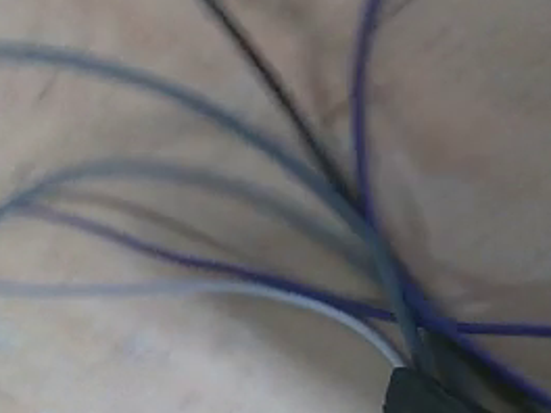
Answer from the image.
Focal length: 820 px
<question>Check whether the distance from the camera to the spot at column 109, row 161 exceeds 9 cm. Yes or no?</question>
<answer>Yes</answer>
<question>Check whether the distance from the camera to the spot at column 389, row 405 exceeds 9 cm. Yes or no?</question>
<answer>Yes</answer>
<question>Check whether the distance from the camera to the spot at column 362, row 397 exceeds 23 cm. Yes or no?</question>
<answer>No</answer>
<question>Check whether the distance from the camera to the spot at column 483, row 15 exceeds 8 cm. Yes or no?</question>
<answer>Yes</answer>
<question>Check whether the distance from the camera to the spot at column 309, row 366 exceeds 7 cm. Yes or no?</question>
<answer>Yes</answer>
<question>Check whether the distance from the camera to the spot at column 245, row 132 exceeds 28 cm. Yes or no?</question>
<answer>No</answer>
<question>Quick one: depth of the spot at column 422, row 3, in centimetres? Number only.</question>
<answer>15.4</answer>
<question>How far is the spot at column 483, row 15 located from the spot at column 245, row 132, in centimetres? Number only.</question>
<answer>4.9</answer>
